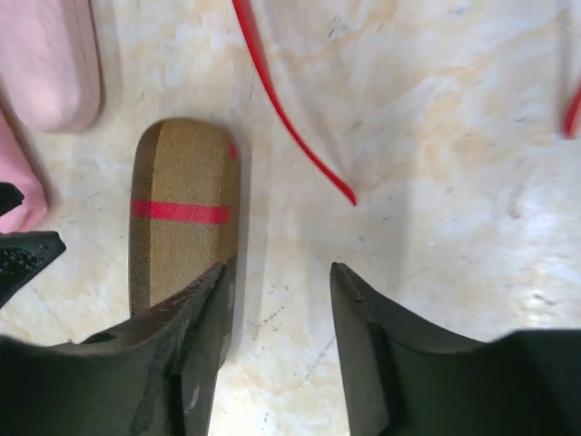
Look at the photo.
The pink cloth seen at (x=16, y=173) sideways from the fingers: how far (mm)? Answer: left: 208 mm
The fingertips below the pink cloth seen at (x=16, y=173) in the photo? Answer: yes
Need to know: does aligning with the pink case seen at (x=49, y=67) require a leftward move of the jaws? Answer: yes
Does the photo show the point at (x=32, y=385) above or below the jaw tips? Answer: below
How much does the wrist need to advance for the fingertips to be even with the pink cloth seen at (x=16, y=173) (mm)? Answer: approx. 124 mm
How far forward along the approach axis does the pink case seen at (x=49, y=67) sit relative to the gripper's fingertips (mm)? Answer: approx. 140 mm
